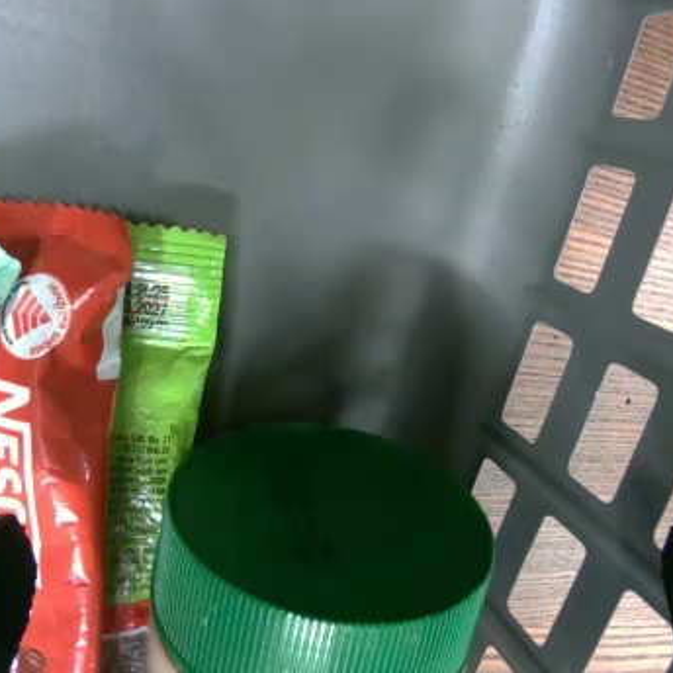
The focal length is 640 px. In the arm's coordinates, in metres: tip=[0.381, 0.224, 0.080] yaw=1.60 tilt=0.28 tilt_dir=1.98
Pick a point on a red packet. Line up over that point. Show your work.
Red packet: at (44, 372)
Where the gripper would land: (281, 379)
Gap right in the image: about -0.046 m
Gap up in the image: about 0.016 m
Image right, in the arm's axes = (cos(yaw), sin(yaw)) = (cos(1.60), sin(1.60)) = (-0.029, 1.000)
Image up, in the arm's axes = (-sin(yaw), cos(yaw)) = (-1.000, -0.029)
Move = gap right * image right + gap up * image up = -0.046 * (-0.029, 1.000) + 0.016 * (-1.000, -0.029) = (-0.015, -0.046) m
Target = tip + move = (0.381, 0.224) + (-0.015, -0.046) = (0.366, 0.178) m
Distance to move = sqrt((-0.015)^2 + (-0.046)^2) = 0.048 m
Lined up before moving (within 0.02 m)? 0.048 >= 0.02, so no
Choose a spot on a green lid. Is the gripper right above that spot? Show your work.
Green lid: at (325, 558)
Where the gripper would land: (281, 379)
Gap right in the image: about 0.001 m
Gap up in the image: about -0.014 m
Image right, in the arm's axes = (cos(yaw), sin(yaw)) = (cos(1.60), sin(1.60)) = (-0.029, 1.000)
Image up, in the arm's axes = (-sin(yaw), cos(yaw)) = (-1.000, -0.029)
Move = gap right * image right + gap up * image up = 0.001 * (-0.029, 1.000) + (-0.014) * (-1.000, -0.029) = (0.014, 0.001) m
Target = tip + move = (0.381, 0.224) + (0.014, 0.001) = (0.395, 0.225) m
Distance to move = sqrt(0.014^2 + 0.001^2) = 0.014 m
Lined up (within 0.02 m)? 0.014 < 0.02, so yes
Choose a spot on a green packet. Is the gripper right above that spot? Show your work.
Green packet: at (179, 255)
Where the gripper would land: (281, 379)
Gap right in the image: about -0.021 m
Gap up in the image: about 0.033 m
Image right, in the arm's axes = (cos(yaw), sin(yaw)) = (cos(1.60), sin(1.60)) = (-0.029, 1.000)
Image up, in the arm's axes = (-sin(yaw), cos(yaw)) = (-1.000, -0.029)
Move = gap right * image right + gap up * image up = -0.021 * (-0.029, 1.000) + 0.033 * (-1.000, -0.029) = (-0.032, -0.022) m
Target = tip + move = (0.381, 0.224) + (-0.032, -0.022) = (0.349, 0.202) m
Distance to move = sqrt((-0.032)^2 + (-0.022)^2) = 0.039 m
Lined up (within 0.02 m)? 0.039 >= 0.02, so no
